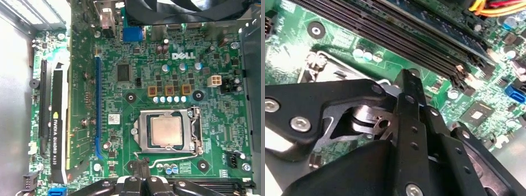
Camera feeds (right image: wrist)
Looking at pixel x=297, y=26 and pixel x=283, y=175, the one further back is pixel x=297, y=26.
The socket seen at x=331, y=61 appears at a camera distance of 0.159 m.
The distance from the camera to pixel x=458, y=134 comes out to 0.120 m.
Between pixel x=513, y=161 and pixel x=354, y=184, the more distant from the lens is pixel x=513, y=161.
In camera coordinates, pixel x=377, y=14 has a depth of 0.143 m.
The estimated depth of pixel x=277, y=185 from the camera is 0.065 m.
